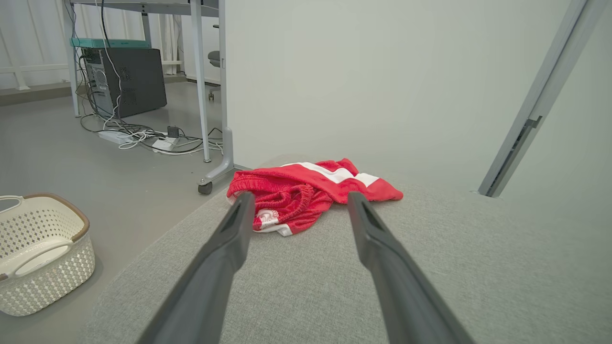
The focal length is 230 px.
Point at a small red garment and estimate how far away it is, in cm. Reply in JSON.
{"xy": [296, 189], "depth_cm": 28.8}
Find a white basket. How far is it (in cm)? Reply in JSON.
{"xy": [48, 261], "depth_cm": 52.5}
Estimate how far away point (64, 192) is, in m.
0.91
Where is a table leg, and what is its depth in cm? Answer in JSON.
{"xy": [202, 121], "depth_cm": 115.3}
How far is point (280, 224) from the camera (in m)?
0.28
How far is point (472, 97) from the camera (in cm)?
64.7
